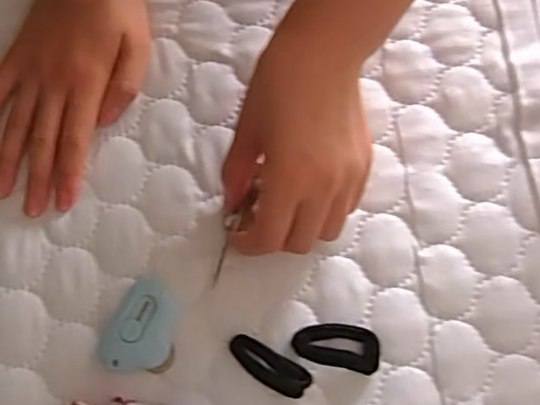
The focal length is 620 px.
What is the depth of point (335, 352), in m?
0.347
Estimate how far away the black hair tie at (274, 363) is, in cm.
34.6
